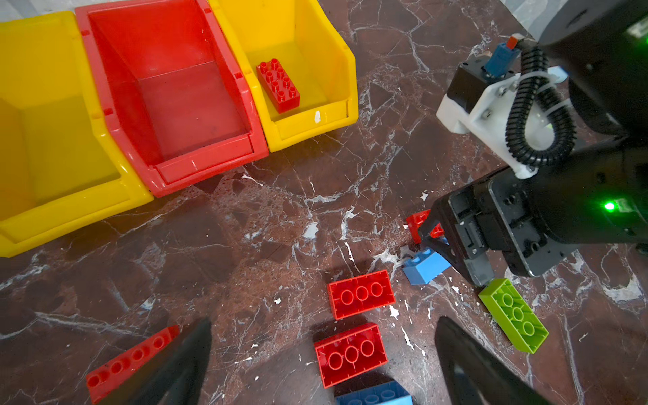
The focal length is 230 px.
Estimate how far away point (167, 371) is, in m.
0.069
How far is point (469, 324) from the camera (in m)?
0.258
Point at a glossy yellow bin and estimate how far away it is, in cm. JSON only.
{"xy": [284, 30], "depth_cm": 32.6}
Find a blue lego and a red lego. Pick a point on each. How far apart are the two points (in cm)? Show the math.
Blue lego: at (428, 263), depth ≈ 24.1 cm
Red lego: at (358, 294), depth ≈ 23.7 cm
Offset across the image ≈ 8.0 cm
Depth offset = 24.1 - 23.7 = 0.4 cm
Total distance = √(offset across the image² + depth offset²) = √(8.0² + 0.4²) = 8.0 cm
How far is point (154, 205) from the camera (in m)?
0.249
